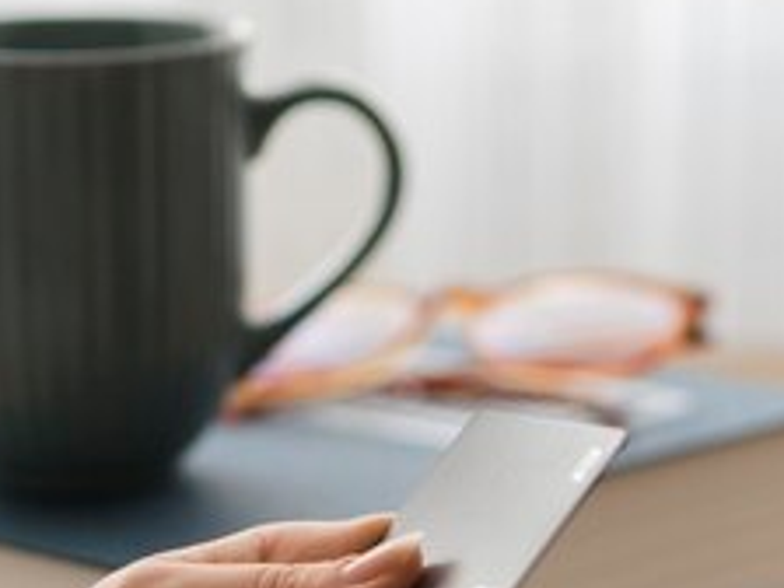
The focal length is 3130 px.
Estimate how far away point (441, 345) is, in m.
1.186
